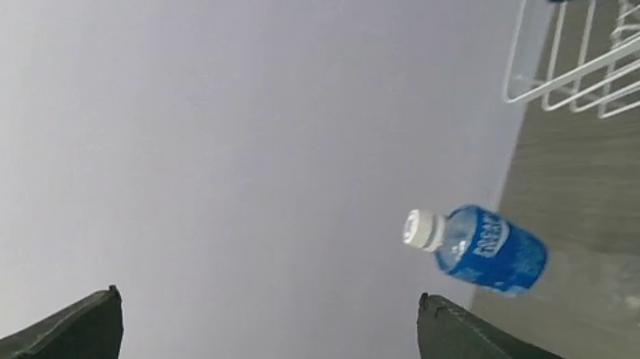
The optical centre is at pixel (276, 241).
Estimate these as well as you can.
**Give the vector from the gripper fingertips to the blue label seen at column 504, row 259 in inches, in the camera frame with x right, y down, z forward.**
(7.0, -0.2, 10.2)

